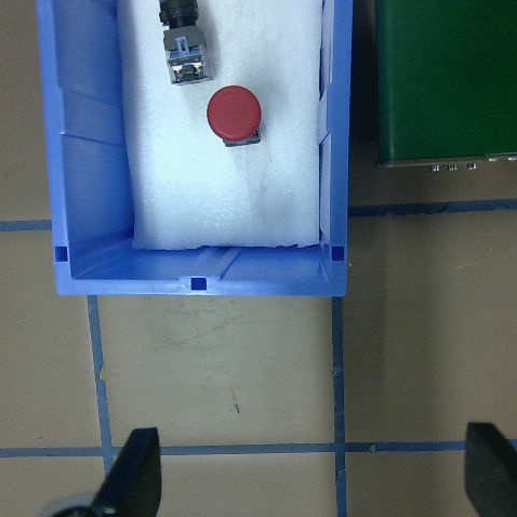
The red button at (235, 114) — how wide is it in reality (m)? 0.038 m
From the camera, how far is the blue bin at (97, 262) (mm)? 387 mm
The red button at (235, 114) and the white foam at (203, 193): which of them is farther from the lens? the white foam
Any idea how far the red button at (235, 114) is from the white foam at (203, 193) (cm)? 10.2 cm
